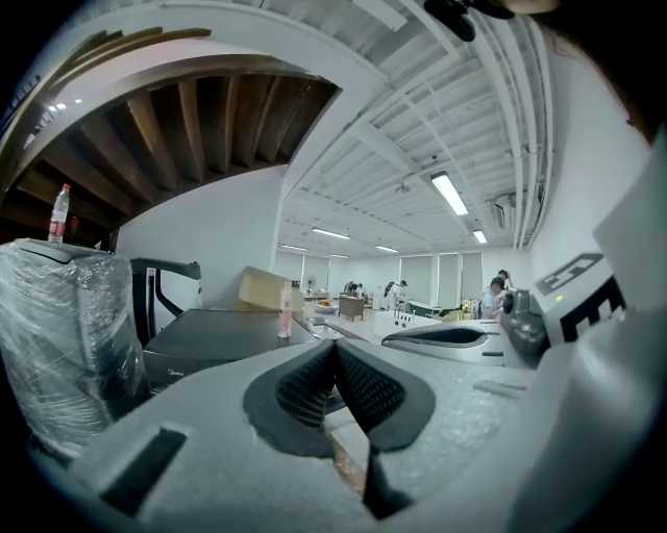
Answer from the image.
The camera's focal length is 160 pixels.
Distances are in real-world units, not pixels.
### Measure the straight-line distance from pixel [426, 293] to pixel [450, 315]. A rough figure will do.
roughly 150 cm

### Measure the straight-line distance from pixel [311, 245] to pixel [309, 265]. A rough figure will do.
roughly 91 cm

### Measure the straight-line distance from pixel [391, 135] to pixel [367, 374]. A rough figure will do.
roughly 202 cm

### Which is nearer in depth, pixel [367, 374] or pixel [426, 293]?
The nearer one is pixel [367, 374].

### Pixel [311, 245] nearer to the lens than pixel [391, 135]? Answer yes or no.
no

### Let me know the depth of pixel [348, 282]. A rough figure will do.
Around 626 cm.

